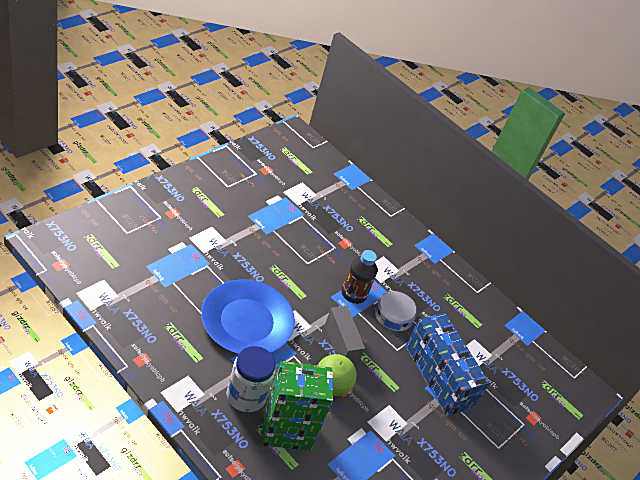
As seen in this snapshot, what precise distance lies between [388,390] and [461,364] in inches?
5.97

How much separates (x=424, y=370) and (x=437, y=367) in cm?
5.1

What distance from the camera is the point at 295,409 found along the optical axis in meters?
1.393

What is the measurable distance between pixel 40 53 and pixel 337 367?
174.2 cm

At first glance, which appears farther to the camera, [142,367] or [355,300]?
[355,300]

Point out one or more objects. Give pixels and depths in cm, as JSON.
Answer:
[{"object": "jar", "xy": [251, 379], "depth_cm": 144.1}, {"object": "can", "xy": [395, 311], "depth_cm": 171.6}]

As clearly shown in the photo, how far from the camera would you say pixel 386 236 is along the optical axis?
191.1 centimetres

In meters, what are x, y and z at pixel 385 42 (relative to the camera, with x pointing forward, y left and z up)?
(3.893, -0.306, 0.924)

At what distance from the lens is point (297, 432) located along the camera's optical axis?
144.7 cm

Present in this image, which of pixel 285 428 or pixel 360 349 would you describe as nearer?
pixel 285 428

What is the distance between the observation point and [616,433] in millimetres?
2738

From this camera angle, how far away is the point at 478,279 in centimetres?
188.3

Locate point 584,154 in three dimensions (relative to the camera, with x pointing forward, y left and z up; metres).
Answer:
(3.770, -1.198, 0.387)

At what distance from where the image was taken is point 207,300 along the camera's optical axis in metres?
1.651

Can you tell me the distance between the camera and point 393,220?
6.405ft

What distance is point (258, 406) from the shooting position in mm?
1510

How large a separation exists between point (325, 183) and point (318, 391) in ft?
2.364

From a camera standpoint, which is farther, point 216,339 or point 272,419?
point 216,339
